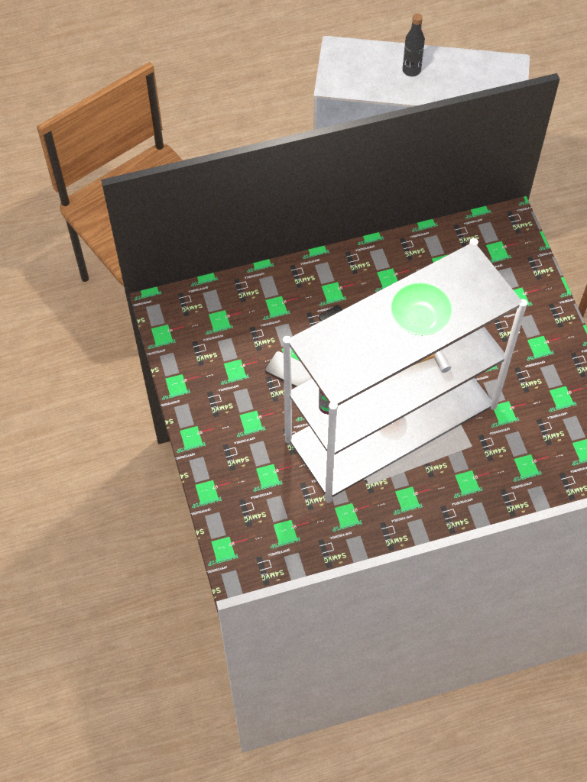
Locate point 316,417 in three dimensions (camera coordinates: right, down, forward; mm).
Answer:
(55, 63, 3134)

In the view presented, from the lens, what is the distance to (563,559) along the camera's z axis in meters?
3.19

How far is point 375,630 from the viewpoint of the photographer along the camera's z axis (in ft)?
10.67

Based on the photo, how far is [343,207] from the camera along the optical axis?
354.9cm

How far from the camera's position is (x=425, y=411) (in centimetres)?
342.2

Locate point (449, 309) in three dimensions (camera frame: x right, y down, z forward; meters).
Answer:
(0.349, -0.182, 2.942)

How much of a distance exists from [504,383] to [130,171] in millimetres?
1615

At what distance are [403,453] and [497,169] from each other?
84.7 cm

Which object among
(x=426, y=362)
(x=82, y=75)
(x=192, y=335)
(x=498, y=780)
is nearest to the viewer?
(x=426, y=362)

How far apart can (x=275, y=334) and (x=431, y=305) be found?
0.67 m

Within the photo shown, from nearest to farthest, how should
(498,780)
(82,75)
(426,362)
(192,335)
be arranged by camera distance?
1. (426,362)
2. (192,335)
3. (498,780)
4. (82,75)

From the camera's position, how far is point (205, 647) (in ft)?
13.51

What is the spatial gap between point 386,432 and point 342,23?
8.241ft

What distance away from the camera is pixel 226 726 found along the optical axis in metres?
4.00

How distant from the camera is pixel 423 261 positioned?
3658mm

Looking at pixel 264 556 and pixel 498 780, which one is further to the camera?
pixel 498 780

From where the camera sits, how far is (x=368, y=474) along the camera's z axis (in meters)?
3.34

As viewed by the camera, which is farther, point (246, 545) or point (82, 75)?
point (82, 75)

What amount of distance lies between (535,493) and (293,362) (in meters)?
0.72

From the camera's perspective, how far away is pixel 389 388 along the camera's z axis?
10.402ft

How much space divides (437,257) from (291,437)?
69.7cm

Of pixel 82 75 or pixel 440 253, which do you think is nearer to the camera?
pixel 440 253

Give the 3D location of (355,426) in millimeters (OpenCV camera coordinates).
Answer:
(147, 84, 3122)
